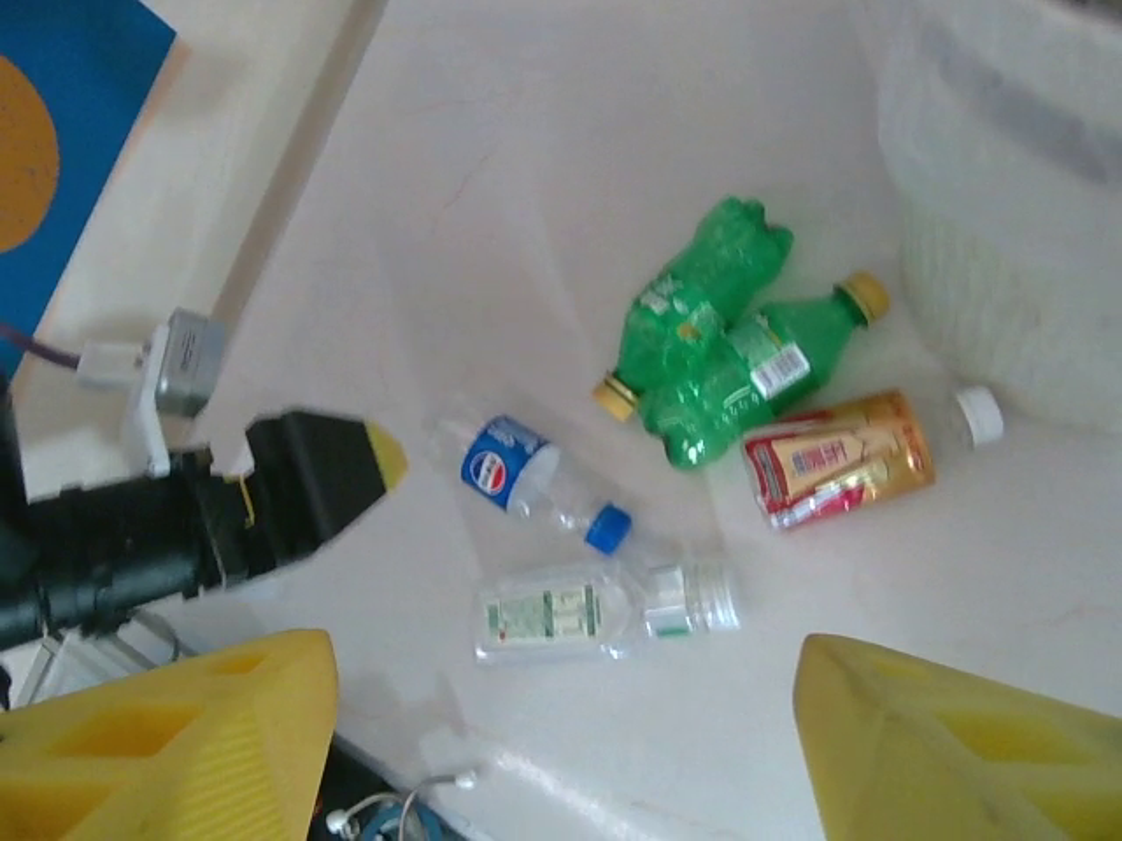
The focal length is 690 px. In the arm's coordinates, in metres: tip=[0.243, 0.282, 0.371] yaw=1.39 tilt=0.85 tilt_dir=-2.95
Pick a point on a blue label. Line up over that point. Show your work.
Blue label: pixel (504, 447)
Going straight down, the gripper lands at: (791, 646)
Gap right in the image ≈ -0.164 m
Gap up in the image ≈ 0.124 m
Image right, in the arm's axes = (cos(yaw), sin(yaw)) = (cos(1.39), sin(1.39)) = (0.180, 0.984)
Image up, in the arm's axes = (-sin(yaw), cos(yaw)) = (-0.984, 0.180)
Move = gap right * image right + gap up * image up = -0.164 * (0.180, 0.984) + 0.124 * (-0.984, 0.180) = (-0.152, -0.139) m
Goal = tip + move = (0.243, 0.282) + (-0.152, -0.139) = (0.091, 0.143) m
Length of the move = sqrt((-0.152)^2 + (-0.139)^2) = 0.206 m
Lined up before moving (within 0.02 m)? 0.206 >= 0.02, so no
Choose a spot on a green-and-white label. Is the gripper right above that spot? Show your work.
Green-and-white label: pixel (551, 614)
Going straight down, the gripper lands at: (791, 646)
Gap right in the image ≈ -0.128 m
Gap up in the image ≈ 0.018 m
Image right, in the arm's axes = (cos(yaw), sin(yaw)) = (cos(1.39), sin(1.39)) = (0.180, 0.984)
Image up, in the arm's axes = (-sin(yaw), cos(yaw)) = (-0.984, 0.180)
Move = gap right * image right + gap up * image up = -0.128 * (0.180, 0.984) + 0.018 * (-0.984, 0.180) = (-0.041, -0.123) m
Goal = tip + move = (0.243, 0.282) + (-0.041, -0.123) = (0.202, 0.159) m
Length of the move = sqrt((-0.041)^2 + (-0.123)^2) = 0.130 m
Lined up (within 0.02 m)? 0.130 >= 0.02, so no
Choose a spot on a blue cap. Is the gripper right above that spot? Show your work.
Blue cap: pixel (609, 526)
Going straight down, the gripper lands at: (791, 646)
Gap right in the image ≈ -0.101 m
Gap up in the image ≈ 0.072 m
Image right, in the arm's axes = (cos(yaw), sin(yaw)) = (cos(1.39), sin(1.39)) = (0.180, 0.984)
Image up, in the arm's axes = (-sin(yaw), cos(yaw)) = (-0.984, 0.180)
Move = gap right * image right + gap up * image up = -0.101 * (0.180, 0.984) + 0.072 * (-0.984, 0.180) = (-0.089, -0.086) m
Goal = tip + move = (0.243, 0.282) + (-0.089, -0.086) = (0.154, 0.196) m
Length of the move = sqrt((-0.089)^2 + (-0.086)^2) = 0.124 m
Lined up (within 0.02 m)? 0.124 >= 0.02, so no
